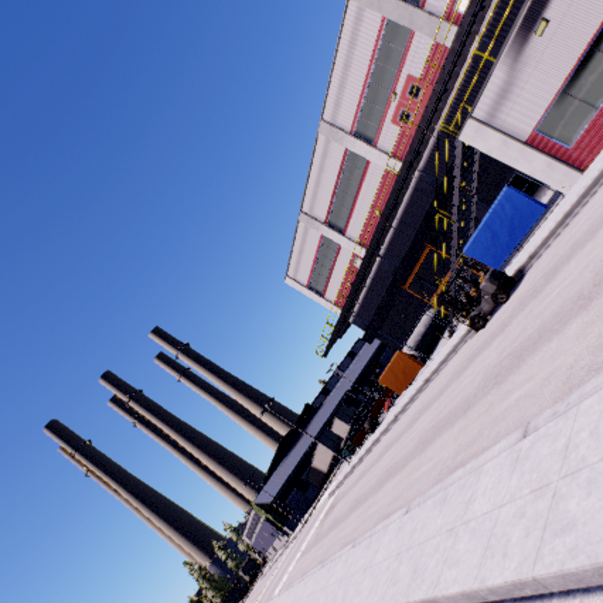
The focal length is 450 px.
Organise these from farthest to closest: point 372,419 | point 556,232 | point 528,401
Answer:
1. point 372,419
2. point 556,232
3. point 528,401

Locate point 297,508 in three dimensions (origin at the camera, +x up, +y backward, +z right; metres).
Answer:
(-34.19, -71.21, -0.42)

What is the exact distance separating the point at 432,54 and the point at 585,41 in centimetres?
1169

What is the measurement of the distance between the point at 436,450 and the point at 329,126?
2527 centimetres

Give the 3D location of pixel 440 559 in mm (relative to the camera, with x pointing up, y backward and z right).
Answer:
(-4173, -6907, 2263)

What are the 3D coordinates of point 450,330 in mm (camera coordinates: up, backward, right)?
(-1842, -27011, 8973)

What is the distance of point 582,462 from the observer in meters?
4.94

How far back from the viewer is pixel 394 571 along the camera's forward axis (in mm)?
8778

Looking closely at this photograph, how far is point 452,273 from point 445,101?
10.3 m

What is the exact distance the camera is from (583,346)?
7.81m

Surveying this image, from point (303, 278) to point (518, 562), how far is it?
39.3 metres

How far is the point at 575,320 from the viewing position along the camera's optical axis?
9042mm

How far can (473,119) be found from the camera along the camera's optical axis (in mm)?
19223

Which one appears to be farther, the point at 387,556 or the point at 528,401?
the point at 387,556

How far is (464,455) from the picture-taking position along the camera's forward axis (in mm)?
10278

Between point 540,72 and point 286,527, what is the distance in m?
68.7

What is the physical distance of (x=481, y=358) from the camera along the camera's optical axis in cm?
1546

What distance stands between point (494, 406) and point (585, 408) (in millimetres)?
5008

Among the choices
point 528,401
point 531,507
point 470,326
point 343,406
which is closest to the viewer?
point 531,507

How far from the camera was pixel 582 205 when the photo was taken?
50.3ft

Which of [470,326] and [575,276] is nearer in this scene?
[575,276]

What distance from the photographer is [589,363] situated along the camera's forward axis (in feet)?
23.5

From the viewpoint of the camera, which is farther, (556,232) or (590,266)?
(556,232)
